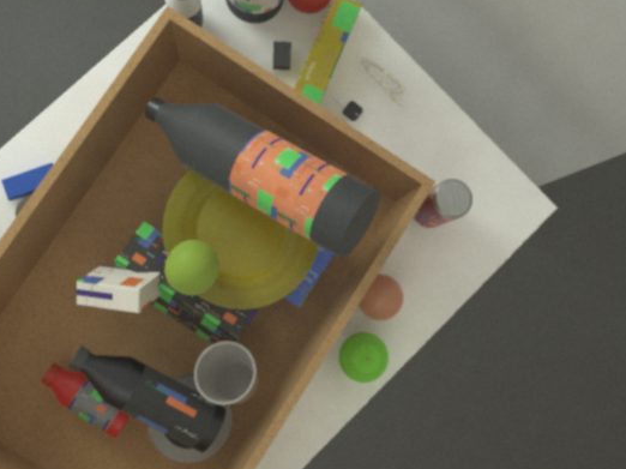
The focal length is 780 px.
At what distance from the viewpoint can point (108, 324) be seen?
1.09 metres

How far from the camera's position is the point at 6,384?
42.14 inches

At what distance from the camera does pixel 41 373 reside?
1.08m

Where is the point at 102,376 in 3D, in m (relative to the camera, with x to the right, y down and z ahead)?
(-0.257, 0.172, 0.959)

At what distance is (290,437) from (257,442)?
0.15 meters

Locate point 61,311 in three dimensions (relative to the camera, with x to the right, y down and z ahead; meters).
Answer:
(-0.348, 0.106, 1.085)

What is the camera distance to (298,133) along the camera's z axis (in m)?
1.12

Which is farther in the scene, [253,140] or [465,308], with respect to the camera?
[465,308]

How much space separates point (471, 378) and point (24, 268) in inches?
44.05

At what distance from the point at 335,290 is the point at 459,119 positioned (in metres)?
0.32

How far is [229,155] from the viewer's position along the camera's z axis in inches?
35.69

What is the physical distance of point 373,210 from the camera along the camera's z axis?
921mm

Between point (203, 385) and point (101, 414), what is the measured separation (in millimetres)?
151

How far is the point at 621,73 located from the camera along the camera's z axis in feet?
3.36

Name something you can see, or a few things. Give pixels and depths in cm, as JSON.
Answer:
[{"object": "ball", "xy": [383, 299], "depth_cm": 106.6}, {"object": "bottle", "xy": [151, 397], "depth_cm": 96.7}, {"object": "box", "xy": [118, 289], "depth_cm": 93.5}]

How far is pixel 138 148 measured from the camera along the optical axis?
111.5cm
